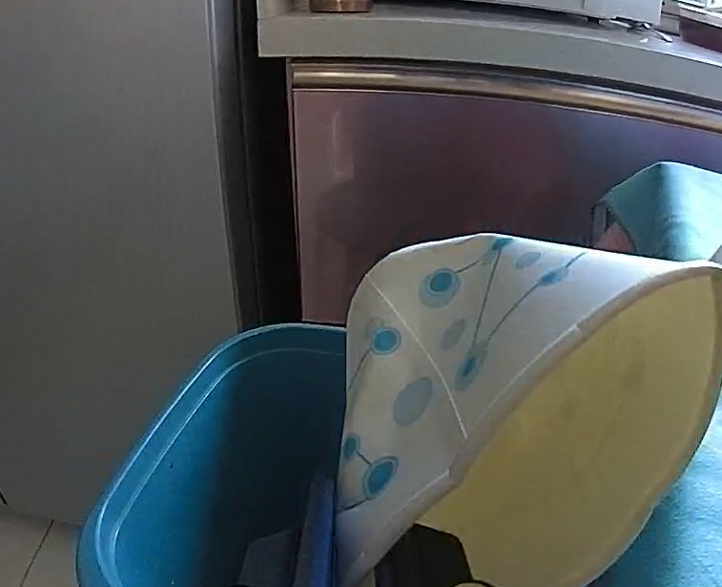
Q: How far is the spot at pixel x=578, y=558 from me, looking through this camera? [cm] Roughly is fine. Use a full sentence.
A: In camera coordinates, the spot at pixel x=578, y=558 has a depth of 13 cm.
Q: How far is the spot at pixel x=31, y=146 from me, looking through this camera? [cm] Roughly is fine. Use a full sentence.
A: In camera coordinates, the spot at pixel x=31, y=146 has a depth of 52 cm.
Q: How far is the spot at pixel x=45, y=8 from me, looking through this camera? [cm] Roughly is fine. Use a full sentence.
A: In camera coordinates, the spot at pixel x=45, y=8 has a depth of 45 cm.
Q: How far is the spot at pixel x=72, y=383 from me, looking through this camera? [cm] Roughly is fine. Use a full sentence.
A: In camera coordinates, the spot at pixel x=72, y=383 has a depth of 70 cm.
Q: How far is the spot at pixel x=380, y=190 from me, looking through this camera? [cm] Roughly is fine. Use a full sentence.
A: In camera coordinates, the spot at pixel x=380, y=190 has a depth of 63 cm.
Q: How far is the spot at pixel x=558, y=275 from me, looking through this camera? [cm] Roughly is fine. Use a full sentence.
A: In camera coordinates, the spot at pixel x=558, y=275 has a depth of 11 cm.
